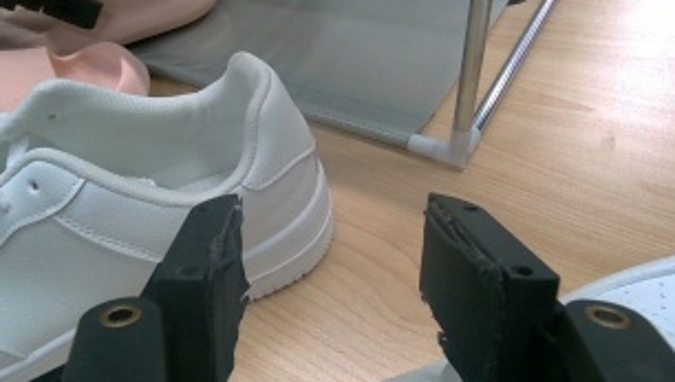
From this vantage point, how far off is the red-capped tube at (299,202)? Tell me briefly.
I can't tell, because I don't see any red-capped tube.
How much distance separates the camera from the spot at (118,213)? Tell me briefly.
6.8 in, roughly.
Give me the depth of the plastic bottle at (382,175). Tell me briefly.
I can't answer that: there isn't a plastic bottle in the photo.
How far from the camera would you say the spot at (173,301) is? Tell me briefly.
Its depth is about 2.8 in.
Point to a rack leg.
(475,40)
